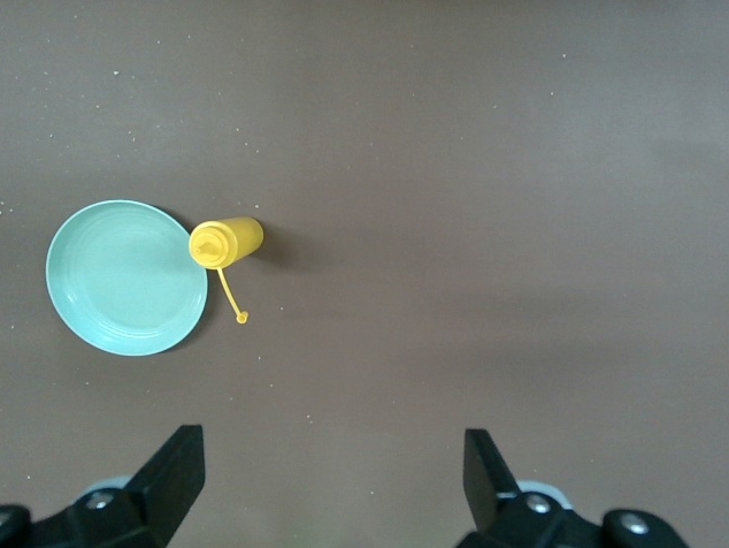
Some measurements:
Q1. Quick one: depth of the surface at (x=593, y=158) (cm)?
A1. ~56.4 cm

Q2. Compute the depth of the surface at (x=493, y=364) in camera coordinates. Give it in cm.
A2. ~61.2 cm

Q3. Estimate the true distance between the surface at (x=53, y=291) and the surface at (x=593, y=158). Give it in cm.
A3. ~70.2 cm

